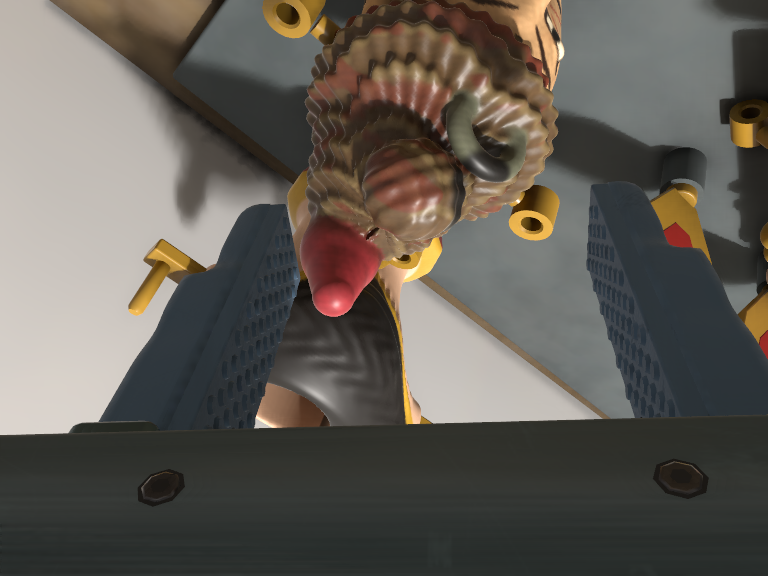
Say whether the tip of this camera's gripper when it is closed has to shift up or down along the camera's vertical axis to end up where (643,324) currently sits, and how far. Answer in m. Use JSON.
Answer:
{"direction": "down", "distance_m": 0.018}

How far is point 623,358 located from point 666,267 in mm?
18

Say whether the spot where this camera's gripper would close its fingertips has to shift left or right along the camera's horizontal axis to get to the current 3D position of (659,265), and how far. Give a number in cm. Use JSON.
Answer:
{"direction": "right", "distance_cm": 3.4}

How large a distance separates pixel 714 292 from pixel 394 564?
7.6 cm

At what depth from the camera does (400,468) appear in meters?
0.073

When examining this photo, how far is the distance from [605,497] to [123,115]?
0.388m

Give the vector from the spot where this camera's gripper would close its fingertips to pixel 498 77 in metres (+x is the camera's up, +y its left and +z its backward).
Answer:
(0.045, -0.019, -0.035)

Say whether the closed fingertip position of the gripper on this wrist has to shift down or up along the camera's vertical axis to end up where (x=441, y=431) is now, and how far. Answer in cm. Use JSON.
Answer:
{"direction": "down", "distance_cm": 2.7}

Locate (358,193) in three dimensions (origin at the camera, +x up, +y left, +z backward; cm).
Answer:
(2.6, 0.7, -20.4)

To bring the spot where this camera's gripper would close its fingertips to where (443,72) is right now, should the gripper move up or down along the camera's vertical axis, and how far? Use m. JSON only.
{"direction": "up", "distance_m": 0.045}

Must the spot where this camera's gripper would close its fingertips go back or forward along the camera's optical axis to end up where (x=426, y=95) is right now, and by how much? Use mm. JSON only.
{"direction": "forward", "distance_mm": 35}

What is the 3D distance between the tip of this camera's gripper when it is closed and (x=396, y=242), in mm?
49

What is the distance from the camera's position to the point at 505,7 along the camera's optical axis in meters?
0.209

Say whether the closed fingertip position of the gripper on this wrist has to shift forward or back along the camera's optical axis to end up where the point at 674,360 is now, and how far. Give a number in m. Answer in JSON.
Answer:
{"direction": "back", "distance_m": 0.060}

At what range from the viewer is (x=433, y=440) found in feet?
0.249

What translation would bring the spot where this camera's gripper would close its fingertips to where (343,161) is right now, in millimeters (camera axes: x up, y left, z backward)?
(24, 23, -44)

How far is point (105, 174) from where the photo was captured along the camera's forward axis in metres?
0.384

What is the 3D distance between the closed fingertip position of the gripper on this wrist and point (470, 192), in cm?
5.4

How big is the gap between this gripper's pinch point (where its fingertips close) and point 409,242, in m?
0.052

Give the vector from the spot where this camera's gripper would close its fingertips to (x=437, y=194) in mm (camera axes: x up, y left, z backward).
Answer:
(12, -2, -26)
